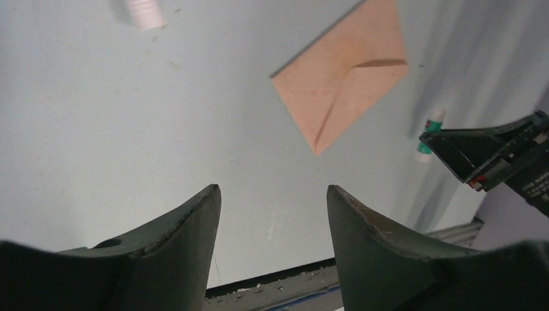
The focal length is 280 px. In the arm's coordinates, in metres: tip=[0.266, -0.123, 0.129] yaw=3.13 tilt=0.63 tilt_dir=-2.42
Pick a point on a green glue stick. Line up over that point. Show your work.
Green glue stick: pixel (433, 124)
Spot straight below the gripper: (208, 122)
Gap right in the picture ≈ 0.307 m
Gap up in the picture ≈ -0.051 m
Picture right, in the arm's axes = (cos(yaw), sin(yaw)) = (cos(3.13), sin(3.13)) = (-1.000, 0.012)
Picture up, in the arm's axes = (-sin(yaw), cos(yaw)) = (-0.012, -1.000)
Move = gap right * picture right + gap up * picture up = 0.307 * (-1.000, 0.012) + (-0.051) * (-0.012, -1.000) = (-0.306, 0.055) m
Target = tip + move = (0.266, -0.123) + (-0.306, 0.055) = (-0.040, -0.068) m
Distance to move = sqrt((-0.306)^2 + 0.055^2) = 0.311 m
Lined up before the move (within 0.02 m)? 0.311 >= 0.02, so no
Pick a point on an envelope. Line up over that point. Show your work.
Envelope: pixel (346, 71)
Spot straight below the gripper: (208, 122)
Gap right in the picture ≈ 0.153 m
Gap up in the picture ≈ 0.031 m
Picture right, in the arm's axes = (cos(yaw), sin(yaw)) = (cos(3.13), sin(3.13)) = (-1.000, 0.012)
Picture up, in the arm's axes = (-sin(yaw), cos(yaw)) = (-0.012, -1.000)
Move = gap right * picture right + gap up * picture up = 0.153 * (-1.000, 0.012) + 0.031 * (-0.012, -1.000) = (-0.153, -0.029) m
Target = tip + move = (0.266, -0.123) + (-0.153, -0.029) = (0.113, -0.152) m
Distance to move = sqrt((-0.153)^2 + (-0.029)^2) = 0.156 m
Lined up before the move (within 0.02 m)? 0.156 >= 0.02, so no
